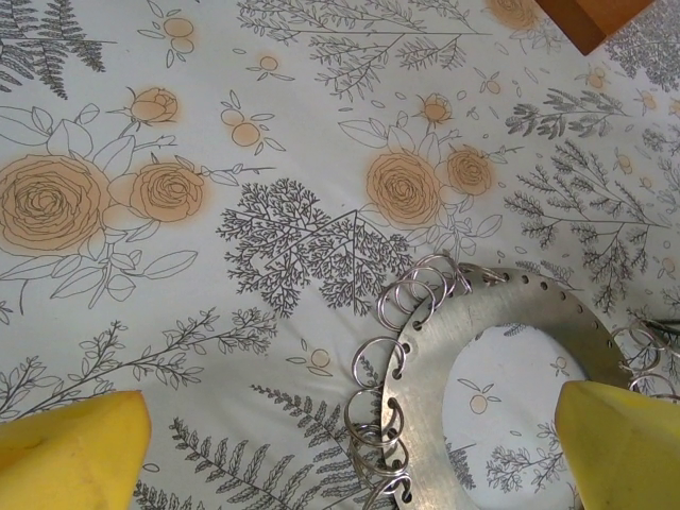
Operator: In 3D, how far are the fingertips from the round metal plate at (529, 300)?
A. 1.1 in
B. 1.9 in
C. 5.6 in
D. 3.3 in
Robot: C.
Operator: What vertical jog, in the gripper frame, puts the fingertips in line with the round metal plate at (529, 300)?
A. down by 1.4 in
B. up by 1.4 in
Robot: A.
